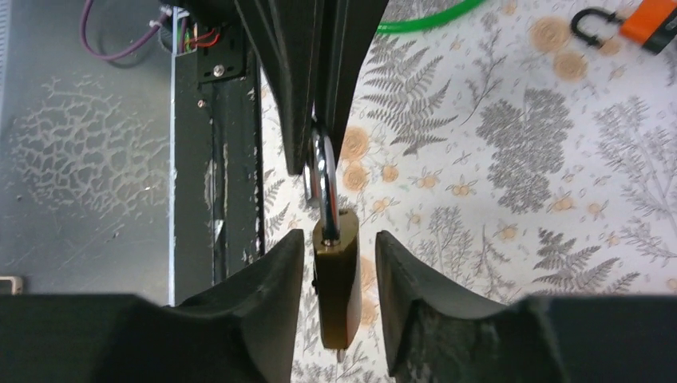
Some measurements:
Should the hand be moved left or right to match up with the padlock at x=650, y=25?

right

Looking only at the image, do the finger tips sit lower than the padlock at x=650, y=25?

yes

